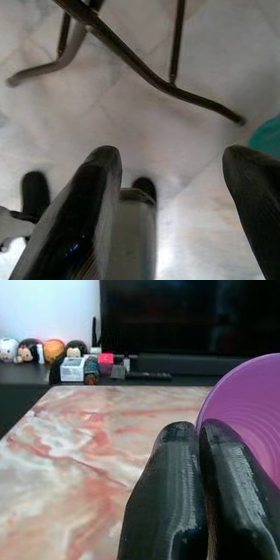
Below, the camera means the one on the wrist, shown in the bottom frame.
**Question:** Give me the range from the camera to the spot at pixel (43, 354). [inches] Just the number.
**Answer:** 57.2

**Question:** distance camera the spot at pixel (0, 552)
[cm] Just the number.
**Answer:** 29.2

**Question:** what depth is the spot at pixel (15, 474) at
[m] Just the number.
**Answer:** 0.407

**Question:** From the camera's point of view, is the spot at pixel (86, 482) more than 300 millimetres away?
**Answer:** yep

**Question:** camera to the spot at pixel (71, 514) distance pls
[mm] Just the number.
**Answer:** 335

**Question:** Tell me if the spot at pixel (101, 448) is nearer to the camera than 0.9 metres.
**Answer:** yep

